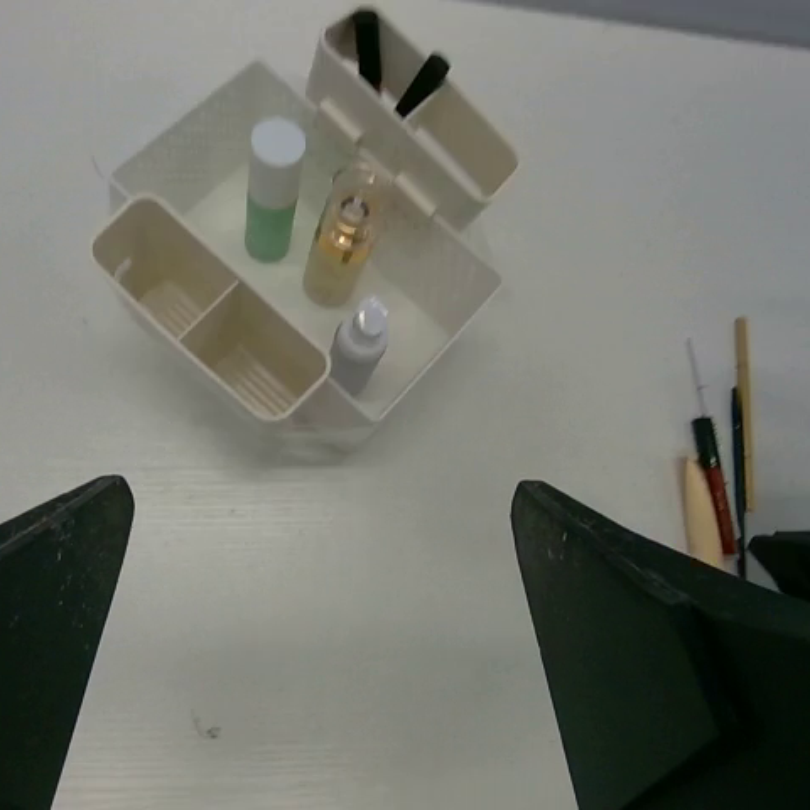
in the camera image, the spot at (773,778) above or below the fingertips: Below
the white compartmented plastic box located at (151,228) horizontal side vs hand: Left
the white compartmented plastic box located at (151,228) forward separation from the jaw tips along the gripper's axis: 197 mm
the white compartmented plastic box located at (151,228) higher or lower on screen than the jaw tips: Higher
